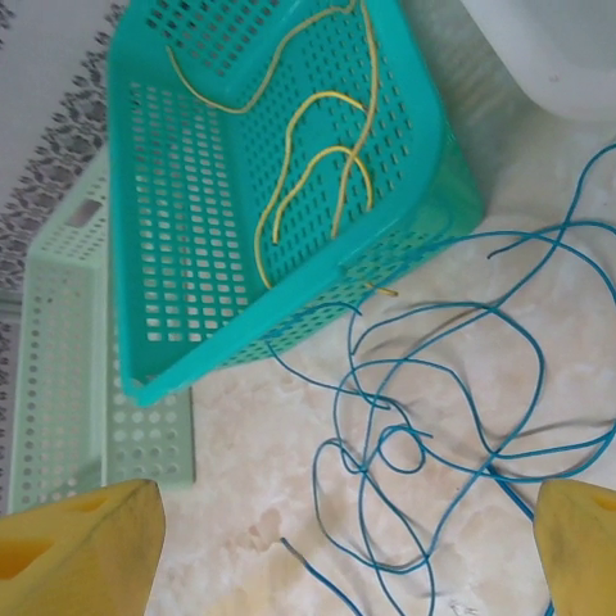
Would cropping away the left half of this picture keep the part of the white basket at pixel 590,58 in view?
Answer:
yes
Would the left arm have the shorter reach to the teal basket at pixel 196,170, if arms stood at the photo's left and right edges?
Answer:
yes
If this photo were flipped top-to-bottom, on which side would the white basket at pixel 590,58 appear, right or left?
Answer:
right
